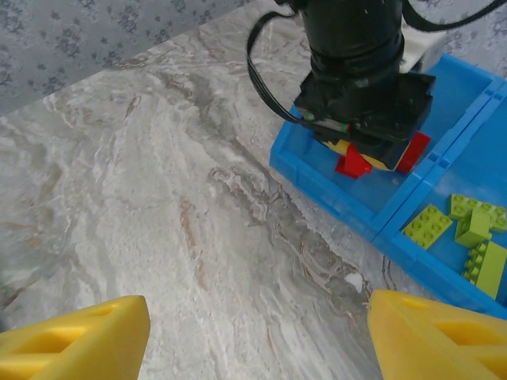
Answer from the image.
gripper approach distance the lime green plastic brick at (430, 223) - 9.2 in
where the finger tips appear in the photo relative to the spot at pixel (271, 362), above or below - above
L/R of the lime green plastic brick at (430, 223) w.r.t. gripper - right
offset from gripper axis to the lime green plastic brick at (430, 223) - right 8.0 in; down 4.5 in
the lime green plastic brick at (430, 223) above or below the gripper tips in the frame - above
